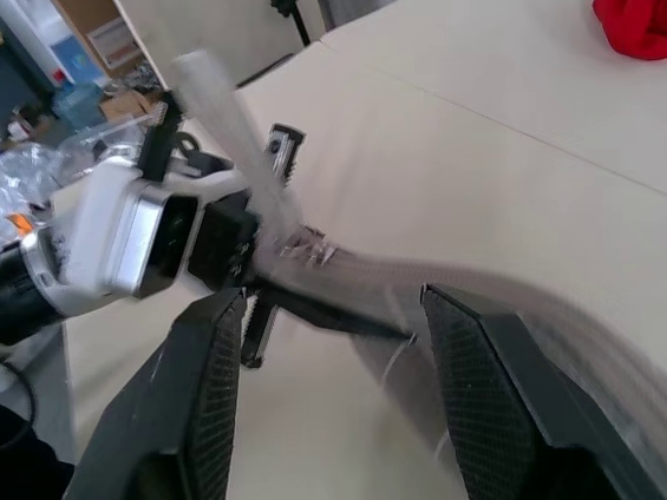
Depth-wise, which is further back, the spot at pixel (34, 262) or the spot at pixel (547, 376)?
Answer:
The spot at pixel (34, 262) is more distant.
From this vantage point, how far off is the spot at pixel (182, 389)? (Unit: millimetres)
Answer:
Looks like 62 mm.
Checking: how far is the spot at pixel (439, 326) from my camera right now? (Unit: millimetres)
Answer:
96 mm or so.
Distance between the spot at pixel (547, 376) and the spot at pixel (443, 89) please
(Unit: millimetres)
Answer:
Roughly 488 mm.
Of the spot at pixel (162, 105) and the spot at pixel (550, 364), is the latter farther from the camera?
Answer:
no
